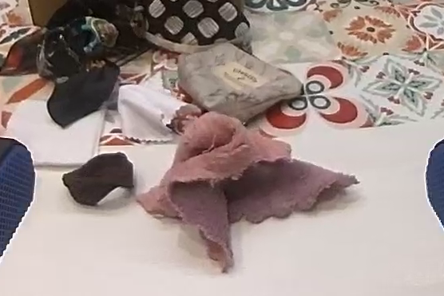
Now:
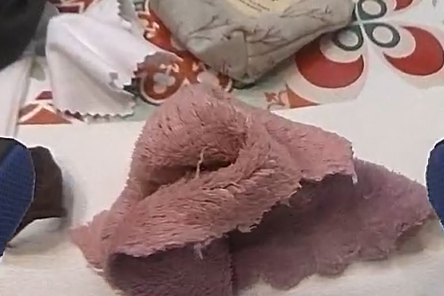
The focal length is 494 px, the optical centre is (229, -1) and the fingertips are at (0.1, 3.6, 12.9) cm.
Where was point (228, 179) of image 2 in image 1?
[226, 149]
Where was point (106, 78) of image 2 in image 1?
[157, 118]
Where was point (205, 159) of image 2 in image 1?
[215, 143]
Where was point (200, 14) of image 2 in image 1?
[210, 87]
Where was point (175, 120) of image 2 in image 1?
[201, 125]
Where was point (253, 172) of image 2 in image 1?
[239, 145]
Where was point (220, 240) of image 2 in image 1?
[222, 183]
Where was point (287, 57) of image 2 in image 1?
[260, 111]
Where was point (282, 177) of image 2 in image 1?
[253, 150]
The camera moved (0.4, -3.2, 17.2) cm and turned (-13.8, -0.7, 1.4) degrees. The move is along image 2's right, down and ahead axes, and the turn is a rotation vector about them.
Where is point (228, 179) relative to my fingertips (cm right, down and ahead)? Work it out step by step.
Match in image 1: (226, 149)
Lens distortion: small
Corrected for the turn = (226, 149) rotated by (13.8, 0.7, -1.4) degrees = (234, 26)
Parallax in y = 26 - 179 = -153 px
Pixels from centre = 26 - (-1) = 27 px
Depth = (focal length * move down - pixels from centre * move ahead) / parallax = (494 * (-3.2) - 27 * 17.2) / (-153) = (-1580.8 - 464.4) / (-153) = -2045.2 / (-153) = 13.4 cm
Right of the camera: about 0.0 cm
Down from the camera: about 5.1 cm
Offset = (right, down, depth) - fingertips = (0.0, 5.1, 13.4) - (0.1, 3.6, 12.9) = (-0.1, 1.5, 0.5) cm
If I closed now, would that point be between the fingertips? maybe
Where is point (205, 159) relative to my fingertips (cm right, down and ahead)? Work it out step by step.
Match in image 1: (215, 143)
Lens distortion: small
Corrected for the turn = (215, 143) rotated by (13.8, 0.7, -1.4) degrees = (223, 20)
Parallax in y = 20 - 159 = -139 px
Pixels from centre = 20 - (-1) = 21 px
Depth = (focal length * move down - pixels from centre * move ahead) / parallax = (494 * (-3.2) - 21 * 17.2) / (-139) = (-1580.8 - 361.2) / (-139) = -1942 / (-139) = 14.0 cm
Right of the camera: about -0.7 cm
Down from the camera: about 4.7 cm
Offset = (right, down, depth) - fingertips = (-0.7, 4.7, 14.0) - (0.1, 3.6, 12.9) = (-0.8, 1.1, 1.1) cm
If I closed now, would that point be between the fingertips? maybe
